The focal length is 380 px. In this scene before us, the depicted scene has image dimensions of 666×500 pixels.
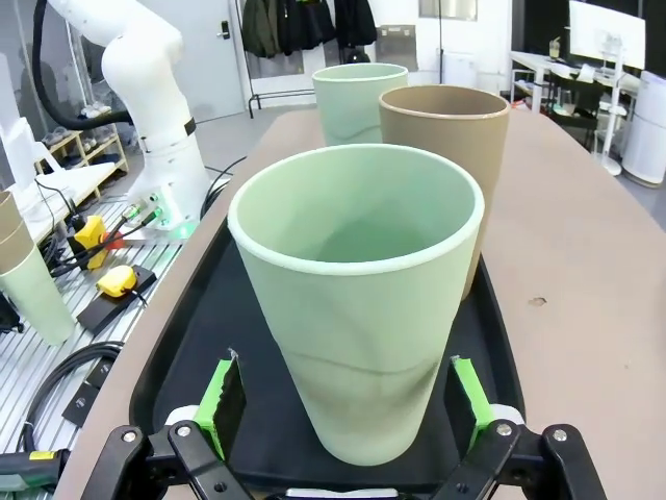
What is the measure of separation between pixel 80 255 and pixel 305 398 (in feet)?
2.150

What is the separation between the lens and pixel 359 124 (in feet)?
0.979

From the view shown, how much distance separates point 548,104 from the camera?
228.0cm

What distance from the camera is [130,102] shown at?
53.9 centimetres

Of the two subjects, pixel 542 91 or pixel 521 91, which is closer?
pixel 542 91

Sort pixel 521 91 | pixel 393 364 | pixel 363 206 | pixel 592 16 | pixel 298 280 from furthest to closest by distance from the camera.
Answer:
pixel 521 91
pixel 592 16
pixel 363 206
pixel 393 364
pixel 298 280

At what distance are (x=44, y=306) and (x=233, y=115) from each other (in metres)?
3.926

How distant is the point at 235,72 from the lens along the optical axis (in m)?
3.587

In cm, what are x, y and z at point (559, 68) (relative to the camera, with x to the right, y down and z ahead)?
(163.7, -142.1, 215.4)

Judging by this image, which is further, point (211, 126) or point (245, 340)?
point (211, 126)

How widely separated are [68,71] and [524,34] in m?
4.558

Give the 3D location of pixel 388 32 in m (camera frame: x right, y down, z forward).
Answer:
(0.534, -2.305, 3.276)

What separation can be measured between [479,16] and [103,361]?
412.4 centimetres

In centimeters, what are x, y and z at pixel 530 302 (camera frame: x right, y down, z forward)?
(16.5, 3.4, 29.0)

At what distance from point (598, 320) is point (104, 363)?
22.66 inches

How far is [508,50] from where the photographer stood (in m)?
3.242

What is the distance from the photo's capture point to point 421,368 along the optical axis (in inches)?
5.27

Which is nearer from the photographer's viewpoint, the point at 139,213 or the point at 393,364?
the point at 393,364

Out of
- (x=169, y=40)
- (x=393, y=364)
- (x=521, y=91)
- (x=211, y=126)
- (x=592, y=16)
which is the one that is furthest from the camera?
(x=211, y=126)

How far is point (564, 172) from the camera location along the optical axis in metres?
0.473

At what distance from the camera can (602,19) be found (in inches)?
69.36

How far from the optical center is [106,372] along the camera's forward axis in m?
0.425

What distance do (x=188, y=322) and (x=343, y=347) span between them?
23.0 centimetres
